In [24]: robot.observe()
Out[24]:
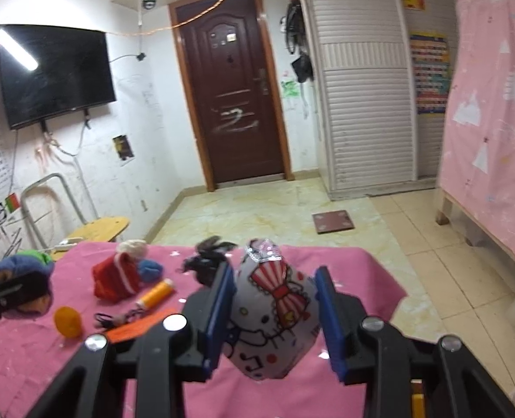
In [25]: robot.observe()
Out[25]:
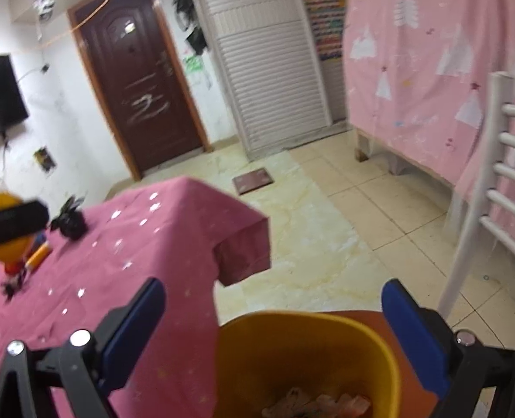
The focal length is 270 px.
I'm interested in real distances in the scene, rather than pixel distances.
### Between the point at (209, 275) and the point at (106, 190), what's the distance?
105.4 inches.

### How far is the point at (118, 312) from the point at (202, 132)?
105.0 inches.

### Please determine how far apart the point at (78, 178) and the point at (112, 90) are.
36.4 inches.

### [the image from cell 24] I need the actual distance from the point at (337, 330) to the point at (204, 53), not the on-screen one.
108.7 inches.

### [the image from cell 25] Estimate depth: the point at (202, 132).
101.2 inches.

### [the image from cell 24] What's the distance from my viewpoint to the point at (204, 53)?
89.8 inches.

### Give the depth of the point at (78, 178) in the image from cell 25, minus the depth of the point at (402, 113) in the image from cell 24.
10.6 inches.

